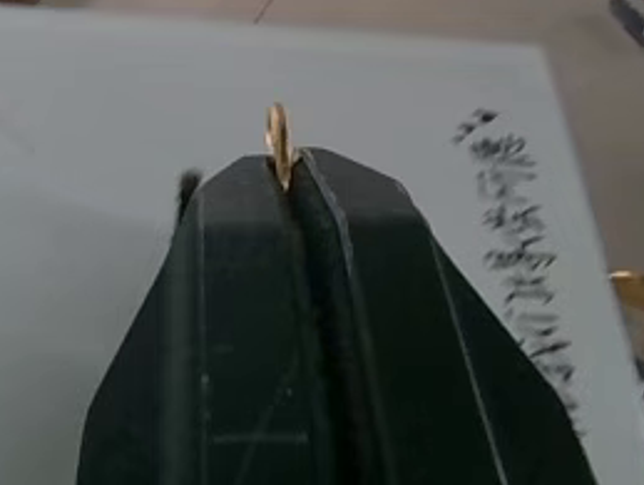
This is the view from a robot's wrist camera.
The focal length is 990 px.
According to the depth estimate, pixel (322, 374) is 67 mm from the camera.
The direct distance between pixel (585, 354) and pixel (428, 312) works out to 81 mm.
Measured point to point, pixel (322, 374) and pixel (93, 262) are 83 mm apart.
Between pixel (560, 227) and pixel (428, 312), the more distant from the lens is pixel (560, 227).
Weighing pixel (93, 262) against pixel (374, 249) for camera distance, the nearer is pixel (374, 249).
